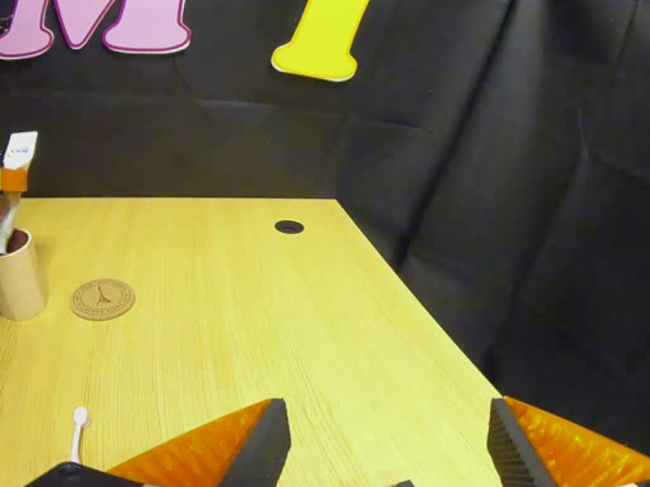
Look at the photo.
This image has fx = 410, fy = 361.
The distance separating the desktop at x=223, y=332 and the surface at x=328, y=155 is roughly 18.9 in.
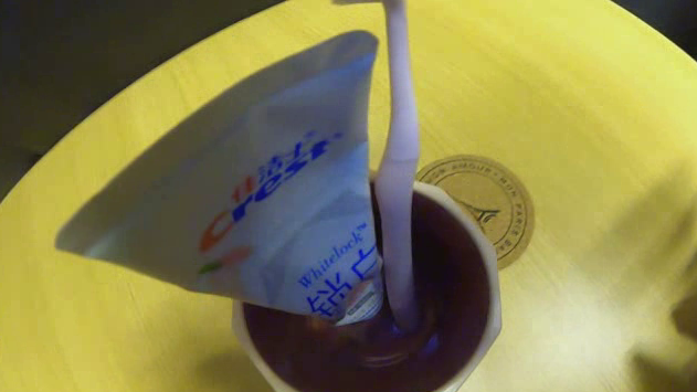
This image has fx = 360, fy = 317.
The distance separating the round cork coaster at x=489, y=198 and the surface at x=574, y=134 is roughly 4.3 in.
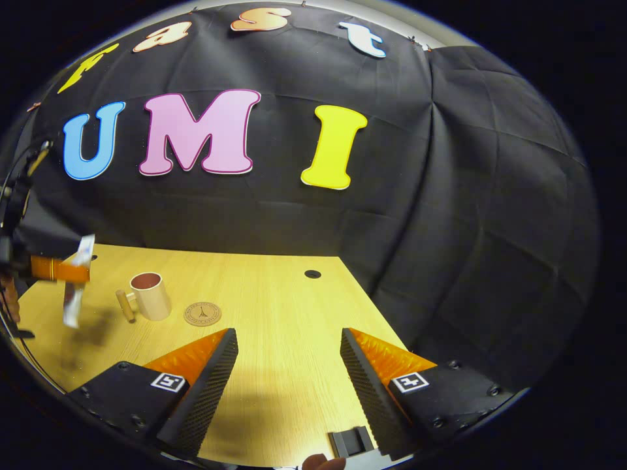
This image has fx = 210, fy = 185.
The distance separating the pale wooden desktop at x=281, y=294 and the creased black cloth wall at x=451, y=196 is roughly 25.4 in.
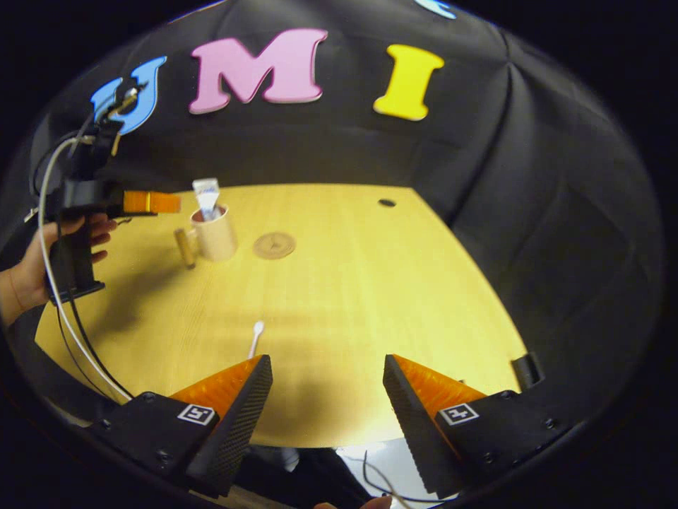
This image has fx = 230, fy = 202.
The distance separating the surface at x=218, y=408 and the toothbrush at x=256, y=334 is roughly 9.4 in.
